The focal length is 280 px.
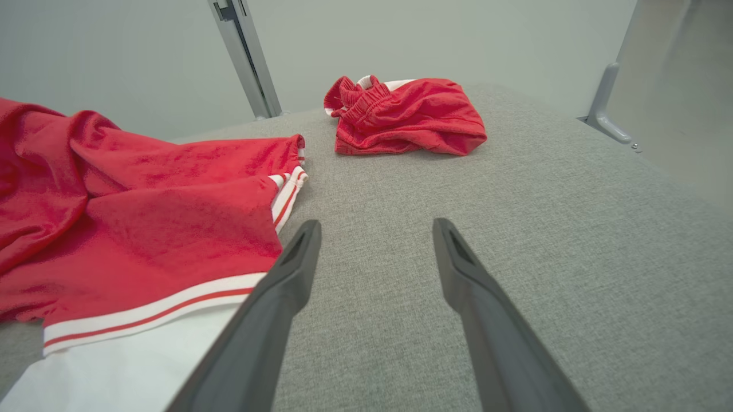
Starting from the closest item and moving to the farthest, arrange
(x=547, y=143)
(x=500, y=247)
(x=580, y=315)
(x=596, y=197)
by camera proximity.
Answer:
(x=580, y=315)
(x=500, y=247)
(x=596, y=197)
(x=547, y=143)

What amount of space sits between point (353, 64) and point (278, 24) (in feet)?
0.64

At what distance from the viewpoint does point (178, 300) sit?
0.18 m

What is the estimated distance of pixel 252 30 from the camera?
25.19 inches

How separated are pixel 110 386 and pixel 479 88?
1.668 feet

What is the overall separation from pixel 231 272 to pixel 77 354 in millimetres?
99

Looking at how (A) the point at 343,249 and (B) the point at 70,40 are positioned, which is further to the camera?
(B) the point at 70,40

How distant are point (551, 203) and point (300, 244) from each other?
0.21 meters

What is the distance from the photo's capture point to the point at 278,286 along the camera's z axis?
0.251ft

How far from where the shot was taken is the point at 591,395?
0.431ft

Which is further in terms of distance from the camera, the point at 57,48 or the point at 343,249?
the point at 57,48

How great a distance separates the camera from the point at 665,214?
0.21 m

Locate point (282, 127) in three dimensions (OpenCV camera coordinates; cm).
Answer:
(-11.3, -10.5, 38.2)

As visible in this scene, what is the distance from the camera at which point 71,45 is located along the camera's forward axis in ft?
1.90

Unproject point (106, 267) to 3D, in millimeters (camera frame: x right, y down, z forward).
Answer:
(-193, 47, 204)

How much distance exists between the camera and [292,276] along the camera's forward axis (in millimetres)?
81

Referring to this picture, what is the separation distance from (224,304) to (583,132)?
37.7cm

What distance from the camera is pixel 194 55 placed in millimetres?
649

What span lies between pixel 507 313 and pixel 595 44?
103.7 centimetres

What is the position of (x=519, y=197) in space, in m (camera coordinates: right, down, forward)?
(0.127, -0.006, 0.232)

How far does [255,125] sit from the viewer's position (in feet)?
1.34

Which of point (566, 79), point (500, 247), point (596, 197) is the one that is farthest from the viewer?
point (566, 79)

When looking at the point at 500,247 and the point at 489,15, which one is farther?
the point at 489,15
